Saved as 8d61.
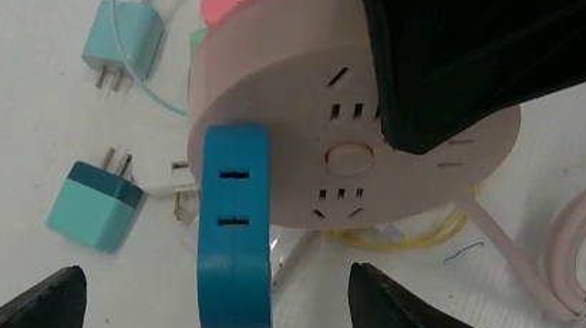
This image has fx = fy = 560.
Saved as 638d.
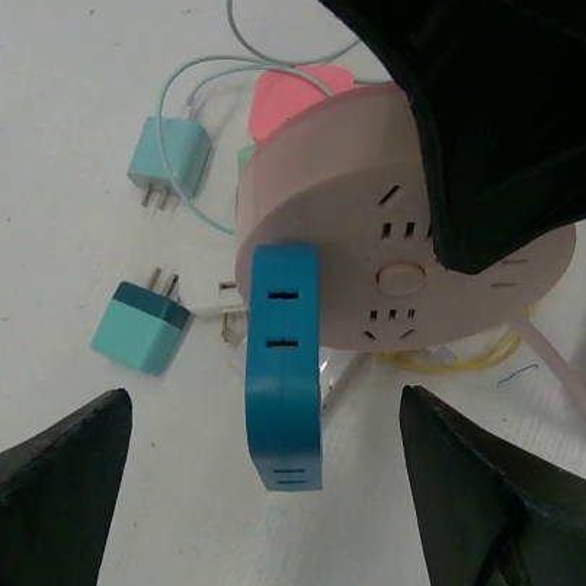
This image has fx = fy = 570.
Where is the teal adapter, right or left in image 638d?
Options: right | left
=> left
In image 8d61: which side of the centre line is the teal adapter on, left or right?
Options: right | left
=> left
